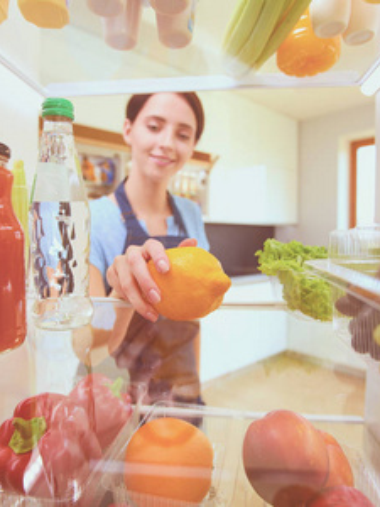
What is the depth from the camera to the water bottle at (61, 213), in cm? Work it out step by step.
Opposite edges: (55, 97), (62, 329)
Actual span parallel to the image plane ≈ 38.6 cm
Span in pixels = √((62 − 55)² + (329 − 97)²) = 232 px
Focal length ≈ 320 px
Distance = focal length × actual span / span in pixels = 320 × 38.6 / 232 = 53.2 cm
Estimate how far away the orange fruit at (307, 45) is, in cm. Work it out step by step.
Opposite edges: (310, 19), (277, 67)
Actual span parallel to the image plane ≈ 9.9 cm
Span in pixels = √((310 − 277)² + (67 − 19)²) = 58 px
Distance = focal length × actual span / span in pixels = 320 × 9.9 / 58 = 54.6 cm
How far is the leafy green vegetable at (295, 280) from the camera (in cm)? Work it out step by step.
Opposite edges: (295, 240), (295, 311)
Actual span parallel to the image plane ≈ 11.8 cm
Span in pixels = 311 − 240 = 71 px
Distance = focal length × actual span / span in pixels = 320 × 11.8 / 71 = 53.2 cm
